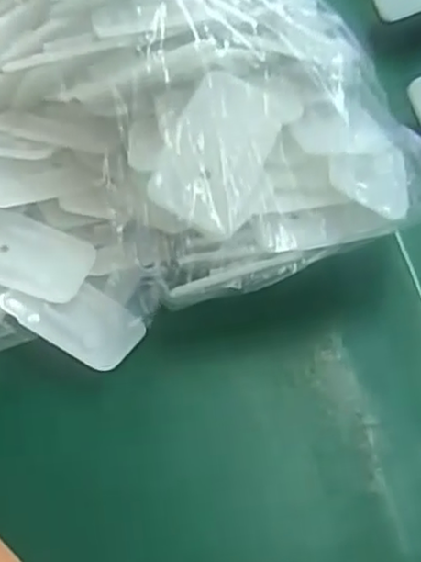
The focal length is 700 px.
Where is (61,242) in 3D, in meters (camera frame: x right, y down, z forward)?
(-0.079, -0.019, 0.374)

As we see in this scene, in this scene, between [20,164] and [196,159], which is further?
[20,164]

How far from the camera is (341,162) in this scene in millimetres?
340

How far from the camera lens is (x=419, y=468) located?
31.8 centimetres

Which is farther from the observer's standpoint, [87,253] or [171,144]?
[87,253]

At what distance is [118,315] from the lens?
1.198 feet

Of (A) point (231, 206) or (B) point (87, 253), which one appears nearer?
(A) point (231, 206)

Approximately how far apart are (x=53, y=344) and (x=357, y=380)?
15.2 cm

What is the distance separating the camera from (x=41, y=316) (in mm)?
349

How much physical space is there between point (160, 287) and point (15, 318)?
75mm

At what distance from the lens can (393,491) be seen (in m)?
0.314

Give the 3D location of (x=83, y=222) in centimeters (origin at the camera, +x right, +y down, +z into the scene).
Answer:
(-7.0, -3.0, 39.0)

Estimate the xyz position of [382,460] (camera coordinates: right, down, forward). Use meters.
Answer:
(0.080, 0.084, 0.322)

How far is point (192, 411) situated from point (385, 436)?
9.3 cm

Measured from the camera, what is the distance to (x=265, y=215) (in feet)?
1.121

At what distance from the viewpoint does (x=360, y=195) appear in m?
0.336

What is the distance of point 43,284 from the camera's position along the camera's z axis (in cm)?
35.8

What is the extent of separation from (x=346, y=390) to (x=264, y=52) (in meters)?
0.163

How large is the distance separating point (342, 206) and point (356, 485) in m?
0.131

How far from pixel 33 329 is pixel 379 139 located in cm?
18.9

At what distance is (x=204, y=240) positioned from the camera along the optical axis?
0.349 m
